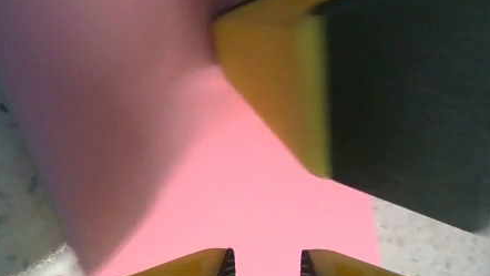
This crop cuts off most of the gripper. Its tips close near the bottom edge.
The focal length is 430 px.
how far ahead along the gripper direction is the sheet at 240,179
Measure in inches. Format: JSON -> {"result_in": 1.3}
